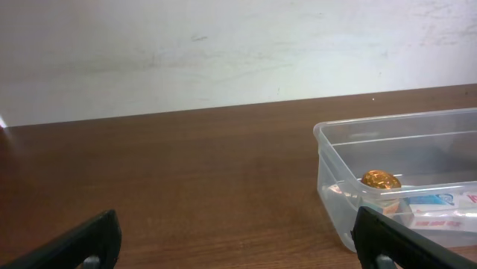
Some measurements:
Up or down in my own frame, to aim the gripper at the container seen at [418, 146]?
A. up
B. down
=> B.
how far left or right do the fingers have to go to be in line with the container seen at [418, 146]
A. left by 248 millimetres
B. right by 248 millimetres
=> B.
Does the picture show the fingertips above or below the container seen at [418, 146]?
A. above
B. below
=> B.
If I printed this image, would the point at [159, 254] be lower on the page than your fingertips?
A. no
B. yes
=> B.
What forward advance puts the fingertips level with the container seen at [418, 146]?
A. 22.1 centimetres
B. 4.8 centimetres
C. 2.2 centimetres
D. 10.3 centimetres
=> A.
